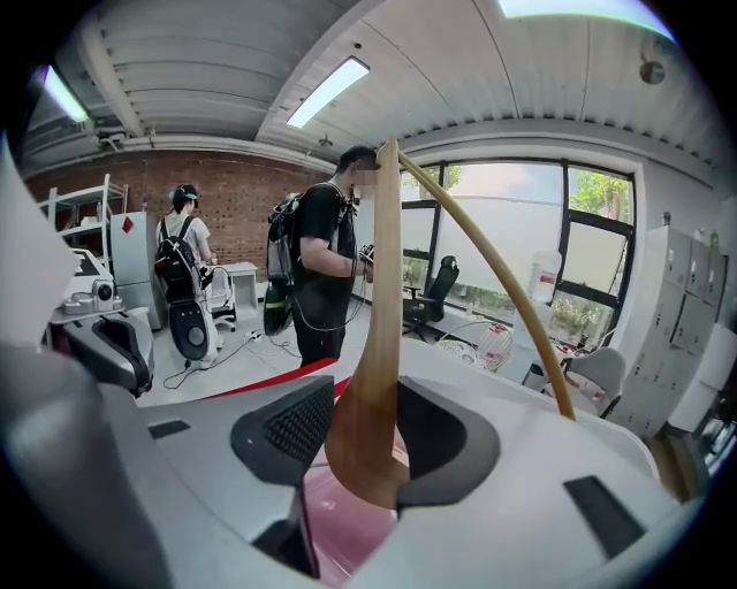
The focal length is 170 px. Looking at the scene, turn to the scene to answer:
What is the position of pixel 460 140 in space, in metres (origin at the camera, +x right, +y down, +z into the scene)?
(1.296, -2.025, 1.738)

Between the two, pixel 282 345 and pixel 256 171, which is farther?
pixel 256 171

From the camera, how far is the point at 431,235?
2.681 m

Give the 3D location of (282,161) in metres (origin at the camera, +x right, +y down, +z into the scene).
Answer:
(-1.486, -2.340, 2.560)

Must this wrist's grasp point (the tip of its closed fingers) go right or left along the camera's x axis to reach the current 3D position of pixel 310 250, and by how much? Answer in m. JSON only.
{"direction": "left", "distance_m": 0.194}

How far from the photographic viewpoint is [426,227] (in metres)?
2.723

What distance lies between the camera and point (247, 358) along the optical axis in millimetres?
1498

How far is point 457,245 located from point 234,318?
11.477 feet

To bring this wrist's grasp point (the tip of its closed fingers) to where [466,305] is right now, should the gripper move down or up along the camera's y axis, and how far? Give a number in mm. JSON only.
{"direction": "down", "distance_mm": 184}

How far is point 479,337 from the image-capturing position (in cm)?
175.2

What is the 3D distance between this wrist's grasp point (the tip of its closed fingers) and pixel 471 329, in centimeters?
226.3

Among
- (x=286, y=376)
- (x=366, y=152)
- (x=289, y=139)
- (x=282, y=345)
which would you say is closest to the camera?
(x=286, y=376)

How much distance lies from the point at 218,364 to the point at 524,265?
146.11 inches

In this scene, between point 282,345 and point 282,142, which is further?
point 282,142

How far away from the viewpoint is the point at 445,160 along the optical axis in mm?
2233

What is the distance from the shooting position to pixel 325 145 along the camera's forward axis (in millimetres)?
1978

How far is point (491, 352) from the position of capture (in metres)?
1.589

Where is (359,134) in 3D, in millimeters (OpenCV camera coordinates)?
(-73, -2506, 2227)

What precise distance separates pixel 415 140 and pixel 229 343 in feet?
12.352

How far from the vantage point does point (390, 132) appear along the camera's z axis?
6.958ft

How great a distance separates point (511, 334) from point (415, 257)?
1.939 m

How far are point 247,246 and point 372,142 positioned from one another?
2.815 m

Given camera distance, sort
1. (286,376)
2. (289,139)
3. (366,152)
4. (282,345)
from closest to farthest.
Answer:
(286,376)
(366,152)
(282,345)
(289,139)

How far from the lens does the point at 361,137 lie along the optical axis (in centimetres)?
232.8

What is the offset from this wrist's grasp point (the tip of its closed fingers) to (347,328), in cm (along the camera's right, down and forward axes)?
(-24.0, 49.7, 232.3)

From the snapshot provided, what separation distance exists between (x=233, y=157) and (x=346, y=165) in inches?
114.09
